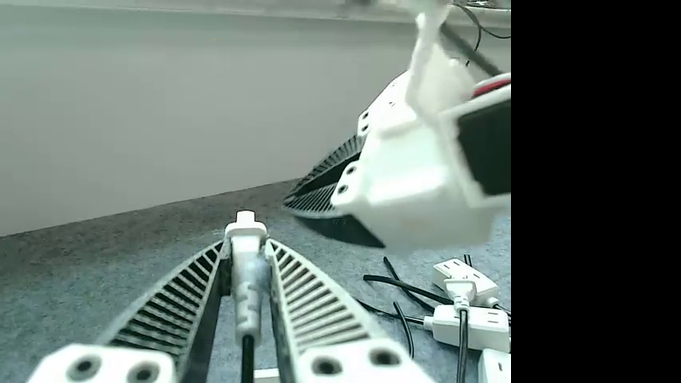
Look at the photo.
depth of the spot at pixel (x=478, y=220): 116 mm
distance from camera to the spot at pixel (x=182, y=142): 460 mm
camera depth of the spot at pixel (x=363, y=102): 566 mm
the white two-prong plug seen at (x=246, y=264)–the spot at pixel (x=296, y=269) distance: 20 mm
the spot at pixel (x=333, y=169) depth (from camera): 173 mm
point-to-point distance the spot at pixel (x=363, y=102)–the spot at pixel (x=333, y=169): 434 mm
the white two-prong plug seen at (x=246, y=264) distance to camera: 122 mm
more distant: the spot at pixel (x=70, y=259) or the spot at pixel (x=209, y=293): The spot at pixel (x=70, y=259)
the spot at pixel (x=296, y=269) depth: 109 mm
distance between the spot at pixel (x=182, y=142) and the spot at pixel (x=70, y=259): 186 mm
